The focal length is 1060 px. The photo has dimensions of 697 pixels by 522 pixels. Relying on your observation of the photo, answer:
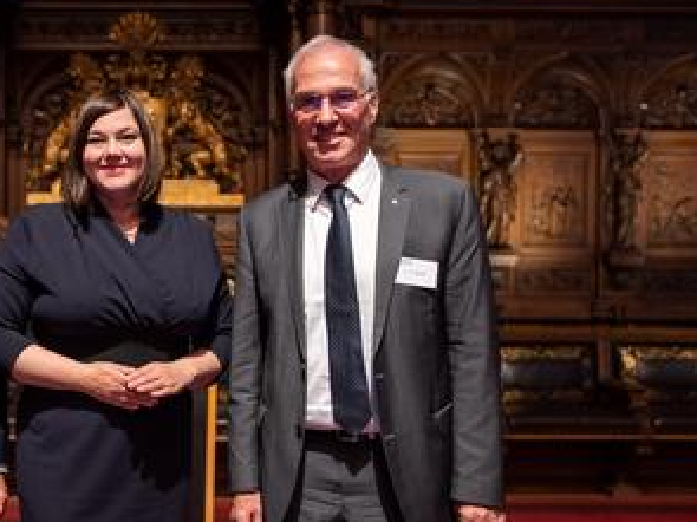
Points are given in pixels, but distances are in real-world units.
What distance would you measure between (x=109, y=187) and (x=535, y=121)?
740 cm

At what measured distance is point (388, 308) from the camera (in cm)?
236

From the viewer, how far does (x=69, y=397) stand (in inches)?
89.4

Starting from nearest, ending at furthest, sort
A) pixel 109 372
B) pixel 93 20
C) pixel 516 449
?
pixel 109 372
pixel 516 449
pixel 93 20

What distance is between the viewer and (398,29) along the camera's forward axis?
29.9 feet

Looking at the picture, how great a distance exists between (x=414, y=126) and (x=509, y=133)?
30.1 inches

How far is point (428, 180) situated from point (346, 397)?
1.70 ft

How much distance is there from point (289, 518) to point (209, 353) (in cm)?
42

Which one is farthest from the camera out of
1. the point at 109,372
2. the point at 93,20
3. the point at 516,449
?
the point at 93,20

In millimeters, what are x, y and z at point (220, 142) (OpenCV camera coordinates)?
(-1070, -971, 8789)

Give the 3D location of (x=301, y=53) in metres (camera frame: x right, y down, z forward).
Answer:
(-0.11, -0.46, 2.40)

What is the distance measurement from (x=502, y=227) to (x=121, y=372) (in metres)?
7.26

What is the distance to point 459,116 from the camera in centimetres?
923

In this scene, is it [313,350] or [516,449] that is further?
[516,449]

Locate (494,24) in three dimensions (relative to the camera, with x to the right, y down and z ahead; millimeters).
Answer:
(1135, -1918, 9273)

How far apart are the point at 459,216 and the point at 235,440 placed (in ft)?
2.34

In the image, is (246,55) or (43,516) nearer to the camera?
(43,516)

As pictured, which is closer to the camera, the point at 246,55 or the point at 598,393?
the point at 598,393

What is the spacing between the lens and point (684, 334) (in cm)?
734

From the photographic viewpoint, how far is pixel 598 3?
9364 millimetres

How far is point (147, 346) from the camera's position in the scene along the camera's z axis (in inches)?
92.1

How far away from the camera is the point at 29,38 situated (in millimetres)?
8545

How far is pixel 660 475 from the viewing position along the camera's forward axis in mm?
6866
